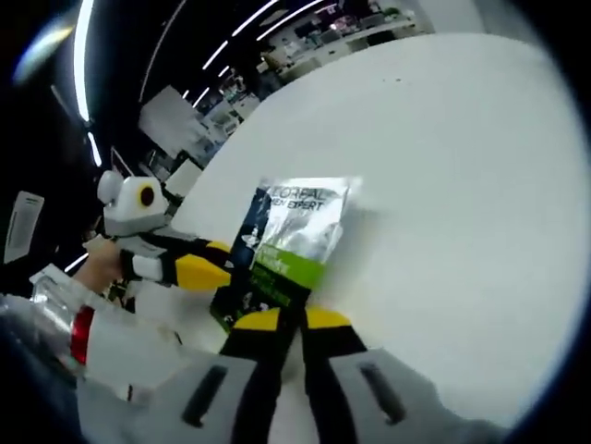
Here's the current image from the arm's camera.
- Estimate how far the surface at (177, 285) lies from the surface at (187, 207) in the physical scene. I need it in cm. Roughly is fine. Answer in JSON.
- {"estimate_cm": 44}
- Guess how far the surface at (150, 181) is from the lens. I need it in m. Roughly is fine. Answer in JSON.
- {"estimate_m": 0.17}
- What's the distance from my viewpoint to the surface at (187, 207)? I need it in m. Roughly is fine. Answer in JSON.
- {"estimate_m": 0.51}
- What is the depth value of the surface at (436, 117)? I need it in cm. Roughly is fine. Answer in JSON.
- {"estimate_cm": 14}
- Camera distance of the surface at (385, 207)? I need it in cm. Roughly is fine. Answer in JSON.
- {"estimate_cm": 13}
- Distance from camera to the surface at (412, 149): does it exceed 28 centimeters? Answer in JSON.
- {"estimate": false}
